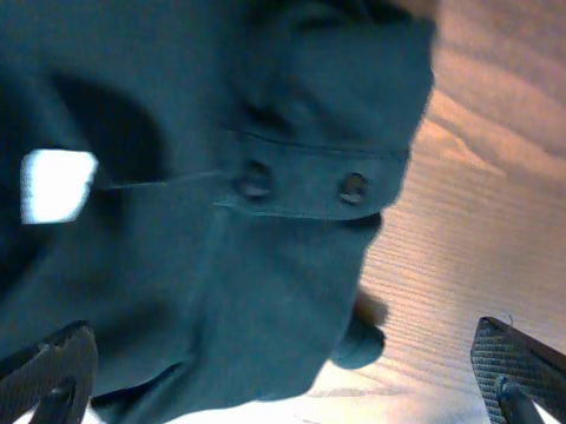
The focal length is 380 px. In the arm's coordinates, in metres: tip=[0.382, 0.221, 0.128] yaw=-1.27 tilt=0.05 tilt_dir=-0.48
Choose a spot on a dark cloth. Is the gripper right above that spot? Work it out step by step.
Dark cloth: at (168, 237)
Going straight down, the gripper lands at: (273, 201)
Offset right in the picture ≈ -0.058 m
Offset up in the picture ≈ -0.025 m
Picture right, in the arm's axes = (cos(yaw), sin(yaw)) = (cos(-1.27), sin(-1.27)) = (0.296, -0.955)
Picture up, in the arm's axes = (-sin(yaw), cos(yaw)) = (0.955, 0.296)
Move = offset right * picture right + offset up * picture up = -0.058 * (0.296, -0.955) + (-0.025) * (0.955, 0.296) = (-0.041, 0.048) m
Goal = tip + move = (0.382, 0.221) + (-0.041, 0.048) = (0.341, 0.269) m
Distance to move = sqrt((-0.041)^2 + 0.048^2) = 0.063 m
Lined up (within 0.02 m)? 0.063 >= 0.02, so no
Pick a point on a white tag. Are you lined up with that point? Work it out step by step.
White tag: at (58, 186)
Going straight down, the gripper lands at: (273, 201)
Offset right in the picture ≈ -0.114 m
Offset up in the picture ≈ 0.003 m
Picture right, in the arm's axes = (cos(yaw), sin(yaw)) = (cos(-1.27), sin(-1.27)) = (0.296, -0.955)
Picture up, in the arm's axes = (-sin(yaw), cos(yaw)) = (0.955, 0.296)
Move = offset right * picture right + offset up * picture up = -0.114 * (0.296, -0.955) + 0.003 * (0.955, 0.296) = (-0.031, 0.110) m
Goal = tip + move = (0.382, 0.221) + (-0.031, 0.110) = (0.351, 0.331) m
Distance to move = sqrt((-0.031)^2 + 0.110^2) = 0.114 m
Lined up (within 0.02 m)? 0.114 >= 0.02, so no
